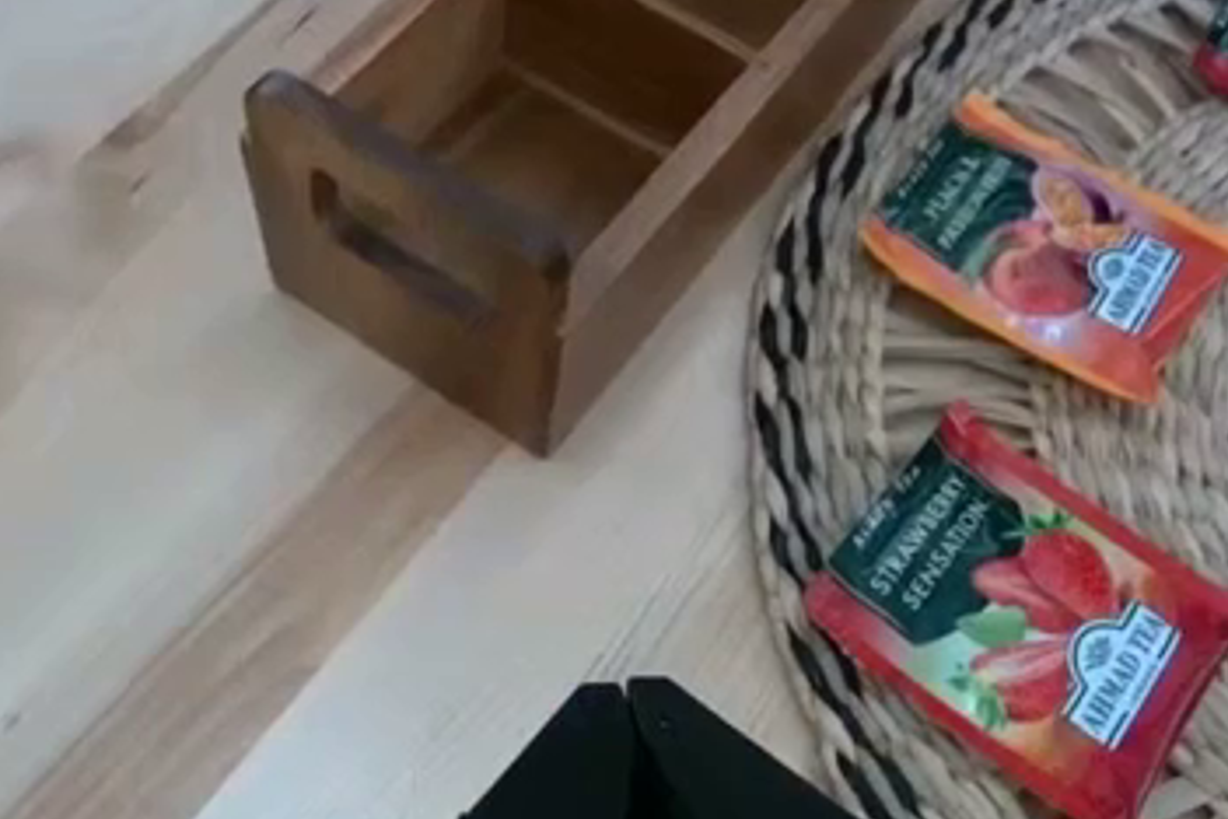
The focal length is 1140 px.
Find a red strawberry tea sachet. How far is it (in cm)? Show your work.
Location: (1037, 628)
Edges: (868, 508), (1181, 726)
Size in pixels = sqrt((1181 - 868)^2 + (726 - 508)^2) = 381 px
True size ≈ 7.5 cm
Depth = focal length * true size / size in pixels = 1140 * 7.5 / 381 = 22.4 cm
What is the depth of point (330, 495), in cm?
24.7
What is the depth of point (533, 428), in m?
0.24
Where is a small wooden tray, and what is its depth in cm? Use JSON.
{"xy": [516, 159], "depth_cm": 27.7}
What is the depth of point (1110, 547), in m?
0.24
